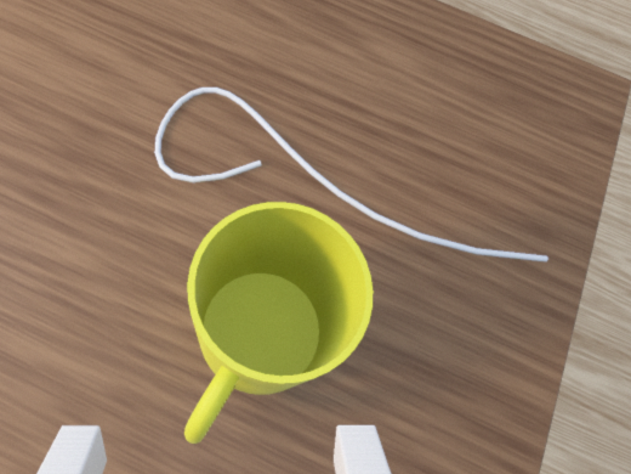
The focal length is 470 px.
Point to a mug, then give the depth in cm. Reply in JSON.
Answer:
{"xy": [274, 303], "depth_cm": 31.6}

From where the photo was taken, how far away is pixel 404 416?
31.0 cm

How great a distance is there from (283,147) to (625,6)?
5.645 ft

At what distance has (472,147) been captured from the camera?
15.60 inches

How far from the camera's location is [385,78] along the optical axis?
1.331ft

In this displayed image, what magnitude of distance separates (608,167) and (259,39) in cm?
30.0

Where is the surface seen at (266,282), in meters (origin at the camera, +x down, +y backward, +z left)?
(0.031, -0.320, 0.035)

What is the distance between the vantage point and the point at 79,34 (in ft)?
1.205

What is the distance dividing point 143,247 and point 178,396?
0.340 feet

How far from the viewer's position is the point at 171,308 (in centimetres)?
30.5

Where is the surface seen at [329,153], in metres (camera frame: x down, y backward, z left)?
(-0.064, -0.370, -0.009)

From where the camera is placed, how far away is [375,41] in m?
0.418

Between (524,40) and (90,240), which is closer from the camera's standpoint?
(90,240)

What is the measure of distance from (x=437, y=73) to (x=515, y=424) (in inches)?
10.90

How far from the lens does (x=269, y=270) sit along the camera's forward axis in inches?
12.37

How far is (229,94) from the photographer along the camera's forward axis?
0.368 meters
